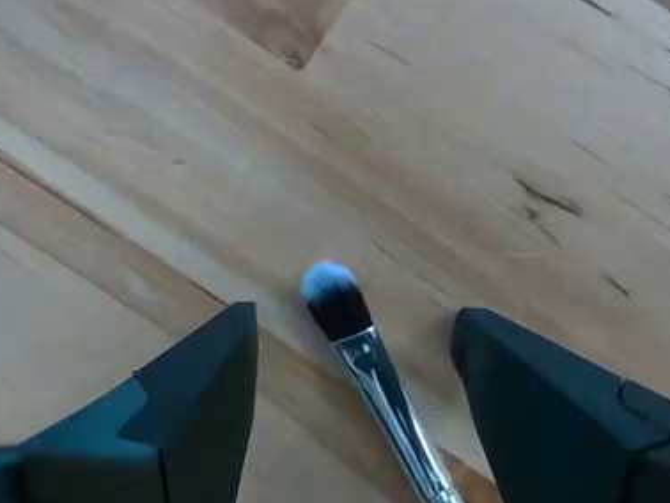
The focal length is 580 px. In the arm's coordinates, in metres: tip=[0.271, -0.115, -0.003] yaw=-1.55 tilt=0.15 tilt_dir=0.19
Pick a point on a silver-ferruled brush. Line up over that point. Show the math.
Silver-ferruled brush: at (371, 374)
Spot straight below the gripper: (370, 333)
Offset right in the image: about 0.000 m
Offset up in the image: about -0.006 m
Image right, in the arm's axes = (cos(yaw), sin(yaw)) = (cos(-1.55), sin(-1.55)) = (0.021, -1.000)
Image up, in the arm's axes = (-sin(yaw), cos(yaw)) = (1.000, 0.021)
Move = offset right * image right + offset up * image up = 0.000 * (0.021, -1.000) + (-0.006) * (1.000, 0.021) = (-0.006, 0.000) m
Goal = tip + move = (0.271, -0.115) + (-0.006, 0.000) = (0.265, -0.115) m
Length of the move = sqrt((-0.006)^2 + 0.000^2) = 0.006 m
Already lined up (within 0.02 m)? 0.006 < 0.02, so yes
